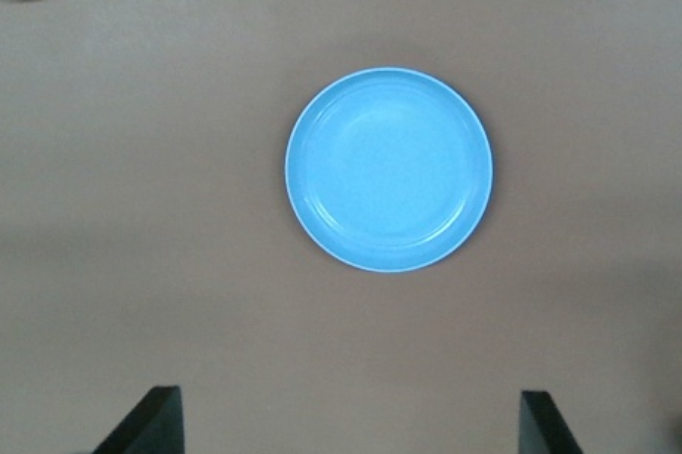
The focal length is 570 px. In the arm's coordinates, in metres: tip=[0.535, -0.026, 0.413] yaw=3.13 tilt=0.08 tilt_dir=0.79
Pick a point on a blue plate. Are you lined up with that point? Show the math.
Blue plate: pixel (389, 169)
Going straight down, the gripper lands at: (403, 182)
Error right in the image ~ -0.013 m
Error up in the image ~ 0.013 m
Image right, in the arm's axes = (cos(yaw), sin(yaw)) = (cos(3.13), sin(3.13)) = (-1.000, 0.012)
Image up, in the arm's axes = (-sin(yaw), cos(yaw)) = (-0.012, -1.000)
Move = error right * image right + error up * image up = -0.013 * (-1.000, 0.012) + 0.013 * (-0.012, -1.000) = (0.013, -0.013) m
Goal = tip + move = (0.535, -0.026) + (0.013, -0.013) = (0.548, -0.039) m
Distance to move = sqrt(0.013**2 + (-0.013)**2) = 0.018 m
Lined up (within 0.02 m)? 0.018 < 0.02, so yes
